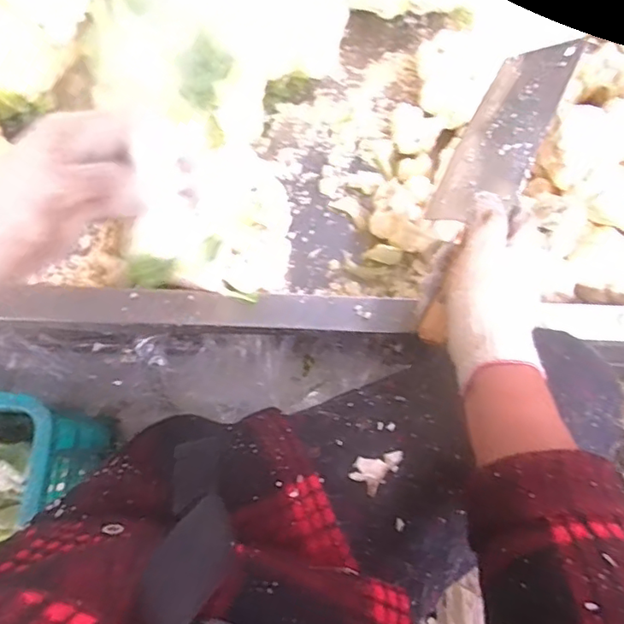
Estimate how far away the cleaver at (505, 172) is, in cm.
47.6
